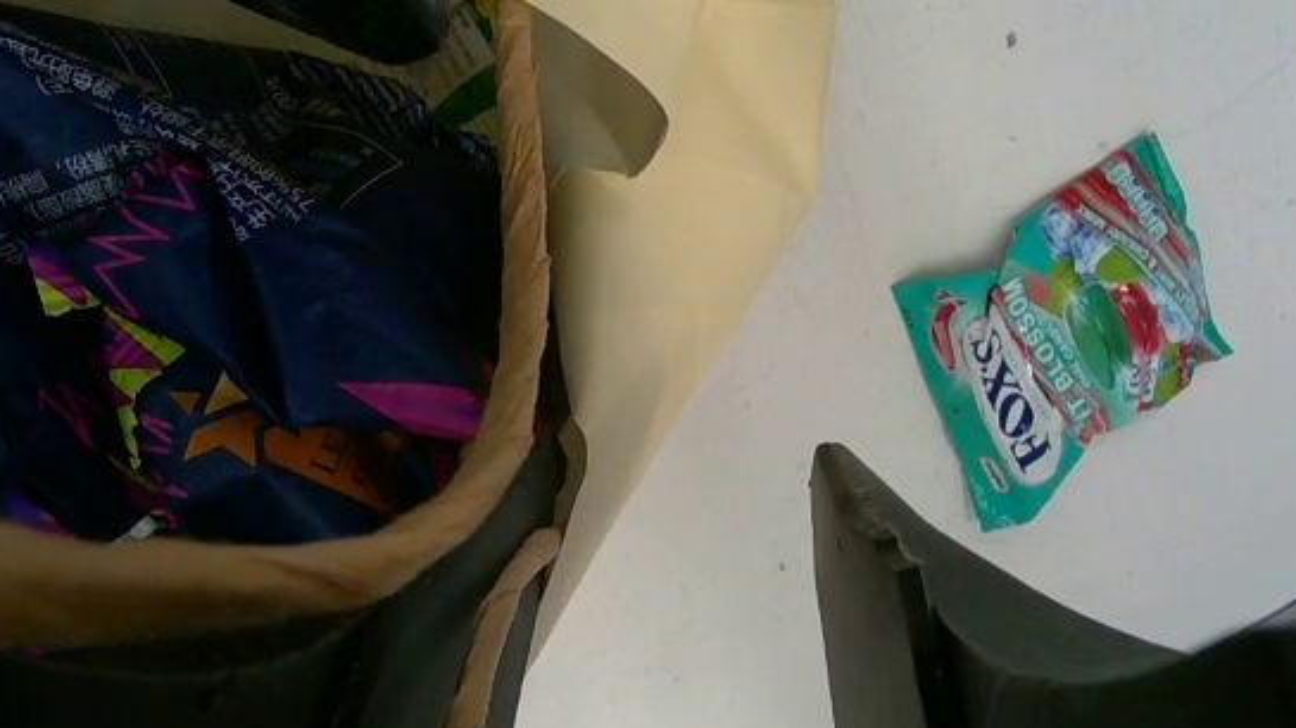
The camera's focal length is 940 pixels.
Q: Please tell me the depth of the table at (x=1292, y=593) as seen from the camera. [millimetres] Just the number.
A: 578
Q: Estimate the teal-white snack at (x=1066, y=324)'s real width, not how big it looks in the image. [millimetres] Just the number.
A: 157
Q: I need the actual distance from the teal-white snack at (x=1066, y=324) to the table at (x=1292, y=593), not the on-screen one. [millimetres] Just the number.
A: 288
